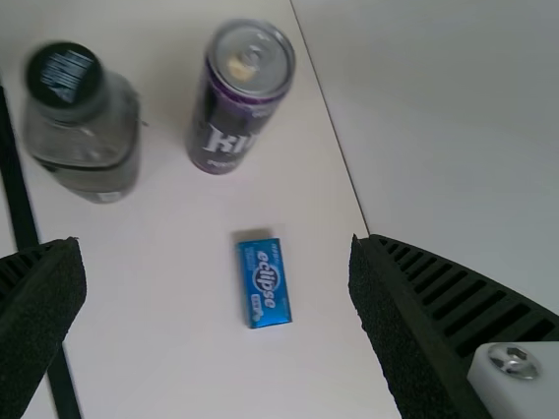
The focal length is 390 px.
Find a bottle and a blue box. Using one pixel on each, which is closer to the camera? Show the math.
Bottle: at (81, 120), depth ≈ 20.4 cm
Blue box: at (262, 272), depth ≈ 34.5 cm
Comparison: 20.4 < 34.5
Closer: bottle
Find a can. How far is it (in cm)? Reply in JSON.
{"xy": [247, 76], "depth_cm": 22.8}
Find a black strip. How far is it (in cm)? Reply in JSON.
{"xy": [22, 218], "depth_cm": 32.9}
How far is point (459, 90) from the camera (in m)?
0.453
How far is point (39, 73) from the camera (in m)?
0.189
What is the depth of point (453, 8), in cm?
47.4
